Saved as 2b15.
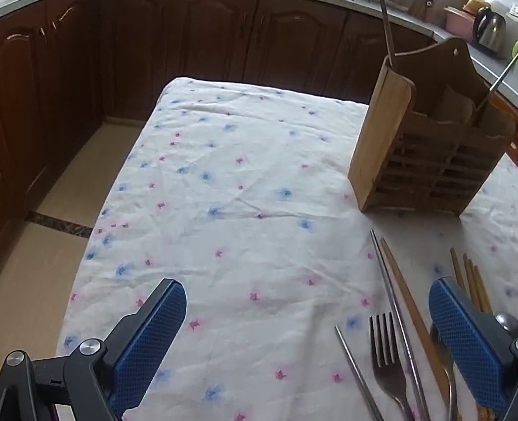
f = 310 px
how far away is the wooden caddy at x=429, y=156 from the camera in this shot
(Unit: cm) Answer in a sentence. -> The depth of the wooden caddy at x=429, y=156 is 29.0 cm.
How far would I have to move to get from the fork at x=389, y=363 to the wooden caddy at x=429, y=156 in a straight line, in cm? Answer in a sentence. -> From the fork at x=389, y=363 to the wooden caddy at x=429, y=156 it is 20.6 cm.
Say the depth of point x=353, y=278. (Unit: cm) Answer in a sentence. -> Point x=353, y=278 lies at roughly 27.5 cm from the camera.
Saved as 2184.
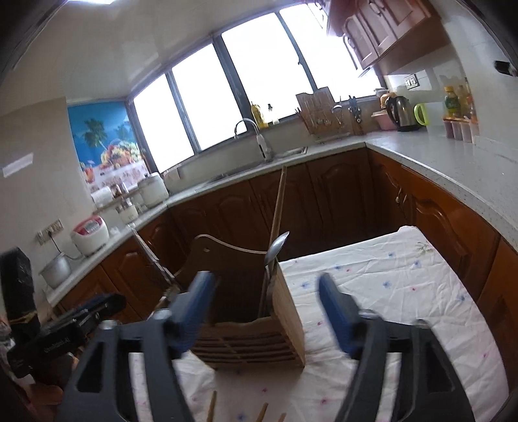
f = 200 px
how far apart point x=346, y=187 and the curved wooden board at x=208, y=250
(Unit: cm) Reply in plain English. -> Straight-line distance, point x=346, y=187 to the curved wooden board at x=208, y=250: 92.2 cm.
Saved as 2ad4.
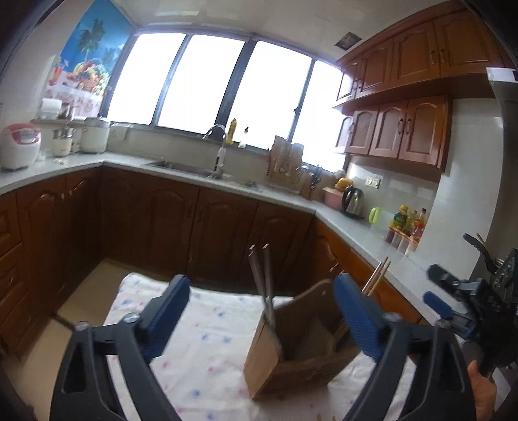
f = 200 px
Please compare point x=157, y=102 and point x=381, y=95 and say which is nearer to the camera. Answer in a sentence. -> Between point x=157, y=102 and point x=381, y=95, the one that comes first in depth is point x=381, y=95.
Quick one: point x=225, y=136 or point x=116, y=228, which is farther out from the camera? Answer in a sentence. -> Ranking point x=116, y=228 and point x=225, y=136 by depth, the farther comes out as point x=225, y=136.
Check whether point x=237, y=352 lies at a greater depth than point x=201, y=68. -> no
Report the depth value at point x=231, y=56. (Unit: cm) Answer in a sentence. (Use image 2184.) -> Along the camera's viewing axis, point x=231, y=56 is 125.8 cm out.
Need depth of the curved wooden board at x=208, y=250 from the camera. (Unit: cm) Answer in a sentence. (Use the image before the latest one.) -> The distance between the lens and the curved wooden board at x=208, y=250 is 20.1 cm.
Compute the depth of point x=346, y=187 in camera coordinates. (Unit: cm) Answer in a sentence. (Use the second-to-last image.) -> Seen from the camera, point x=346, y=187 lies at a depth of 95.4 cm.
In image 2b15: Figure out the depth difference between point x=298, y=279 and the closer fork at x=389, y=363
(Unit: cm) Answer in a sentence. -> How much farther point x=298, y=279 is than the fork at x=389, y=363 from the camera: 5.0 cm.
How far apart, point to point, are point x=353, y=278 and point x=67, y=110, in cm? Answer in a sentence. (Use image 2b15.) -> Measured in 3D, the distance from point x=353, y=278 to point x=67, y=110 is 135.4 cm.
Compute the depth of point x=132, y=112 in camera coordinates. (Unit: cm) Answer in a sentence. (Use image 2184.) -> The depth of point x=132, y=112 is 161.9 cm.
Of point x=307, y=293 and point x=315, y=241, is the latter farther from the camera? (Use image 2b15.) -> yes
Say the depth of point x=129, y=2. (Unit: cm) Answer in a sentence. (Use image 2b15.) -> By my estimate, point x=129, y=2 is 106.0 cm from the camera.
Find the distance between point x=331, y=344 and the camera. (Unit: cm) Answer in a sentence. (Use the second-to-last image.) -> Point x=331, y=344 is at a depth of 20.0 cm.
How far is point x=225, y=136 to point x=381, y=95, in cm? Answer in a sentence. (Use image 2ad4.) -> Taking depth into account, point x=225, y=136 and point x=381, y=95 are 117.8 cm apart.
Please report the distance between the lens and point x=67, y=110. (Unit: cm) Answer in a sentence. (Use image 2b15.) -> Looking through the camera, point x=67, y=110 is about 114.9 cm away.
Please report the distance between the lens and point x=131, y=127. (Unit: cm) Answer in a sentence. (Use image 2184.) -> Looking through the camera, point x=131, y=127 is about 165.4 cm away.
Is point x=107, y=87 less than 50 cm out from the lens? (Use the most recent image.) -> no
